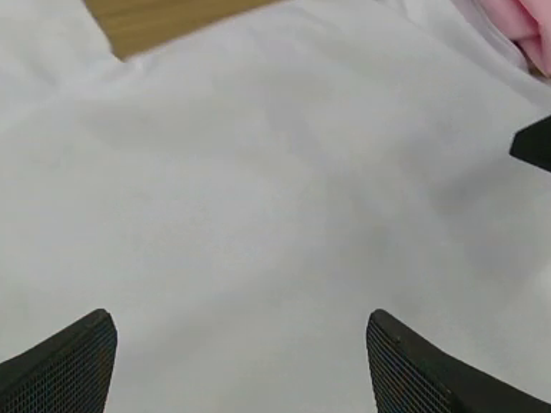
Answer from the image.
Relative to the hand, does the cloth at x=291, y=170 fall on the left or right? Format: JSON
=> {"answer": "right"}
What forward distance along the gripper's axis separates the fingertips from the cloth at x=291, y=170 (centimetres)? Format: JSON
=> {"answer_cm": 18.1}
